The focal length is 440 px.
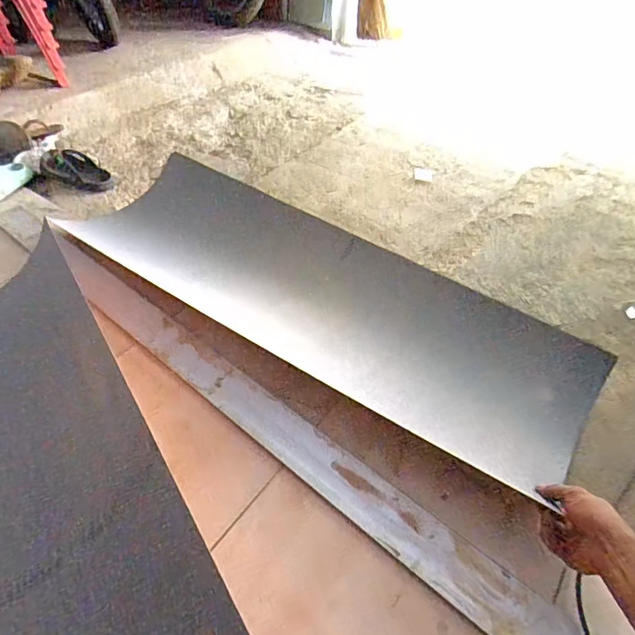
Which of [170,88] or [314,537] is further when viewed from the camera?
[170,88]

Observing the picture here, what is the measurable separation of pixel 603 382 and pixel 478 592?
0.462m

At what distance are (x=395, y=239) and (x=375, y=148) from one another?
49.8 cm

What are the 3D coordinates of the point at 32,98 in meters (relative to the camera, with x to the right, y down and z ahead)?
(-1.040, -0.798, 1.624)

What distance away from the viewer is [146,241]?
40.26 inches

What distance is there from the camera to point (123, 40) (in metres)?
2.068

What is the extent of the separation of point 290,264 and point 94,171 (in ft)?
2.482

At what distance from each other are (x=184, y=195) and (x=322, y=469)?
0.787 metres

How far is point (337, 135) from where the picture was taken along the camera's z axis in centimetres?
156.4

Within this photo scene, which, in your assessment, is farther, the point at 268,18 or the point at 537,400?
the point at 268,18

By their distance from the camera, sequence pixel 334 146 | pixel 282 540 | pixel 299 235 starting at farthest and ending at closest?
pixel 334 146, pixel 299 235, pixel 282 540

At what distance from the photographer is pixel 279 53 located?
2121 millimetres

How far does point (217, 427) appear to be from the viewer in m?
0.771

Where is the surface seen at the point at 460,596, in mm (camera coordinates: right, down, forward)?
(183, 357, 563)

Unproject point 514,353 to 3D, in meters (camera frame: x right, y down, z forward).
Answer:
(0.360, 0.066, 0.806)

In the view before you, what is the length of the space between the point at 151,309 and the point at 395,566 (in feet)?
2.162

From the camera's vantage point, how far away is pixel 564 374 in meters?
0.780

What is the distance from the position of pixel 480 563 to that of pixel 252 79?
2.014m

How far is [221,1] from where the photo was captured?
7.011 feet

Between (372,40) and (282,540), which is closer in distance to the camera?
(282,540)

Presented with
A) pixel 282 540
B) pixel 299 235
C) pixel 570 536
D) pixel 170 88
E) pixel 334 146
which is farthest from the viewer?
pixel 170 88

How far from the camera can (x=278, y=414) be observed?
29.61 inches

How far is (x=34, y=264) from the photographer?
3.079 ft
